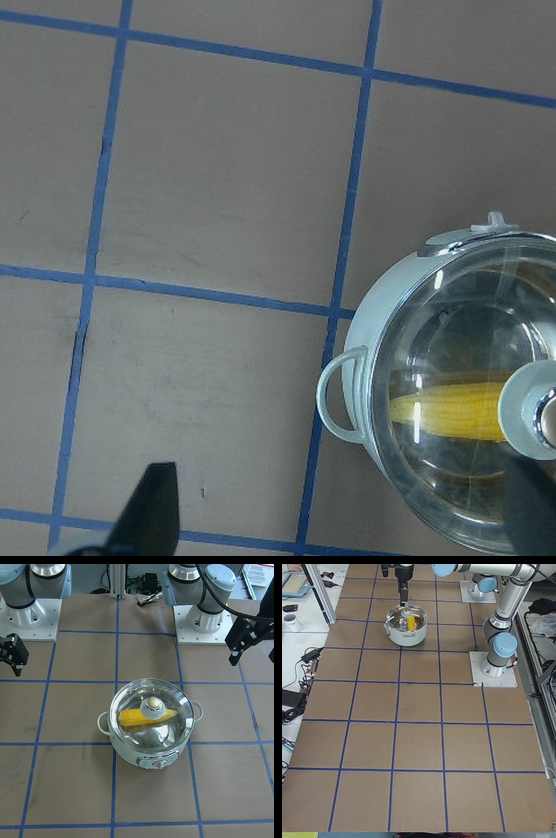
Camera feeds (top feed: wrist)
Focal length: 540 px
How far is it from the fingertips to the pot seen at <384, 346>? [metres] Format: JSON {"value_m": 0.24}
